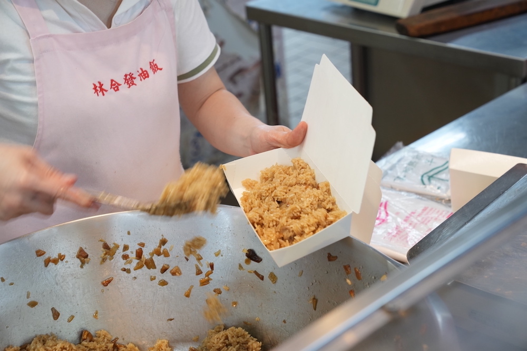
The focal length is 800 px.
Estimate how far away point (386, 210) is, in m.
1.248
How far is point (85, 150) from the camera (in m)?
1.159
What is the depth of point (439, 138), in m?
1.433
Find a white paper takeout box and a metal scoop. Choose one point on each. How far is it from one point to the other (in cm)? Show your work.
White paper takeout box: at (327, 159), depth ≈ 97.6 cm
Metal scoop: at (178, 193), depth ≈ 99.0 cm
Offset across the image ≈ 18.9 cm
Depth offset = 99.0 - 97.6 = 1.4 cm
Total distance = √(offset across the image² + depth offset²) = √(18.9² + 1.4²) = 19.0 cm
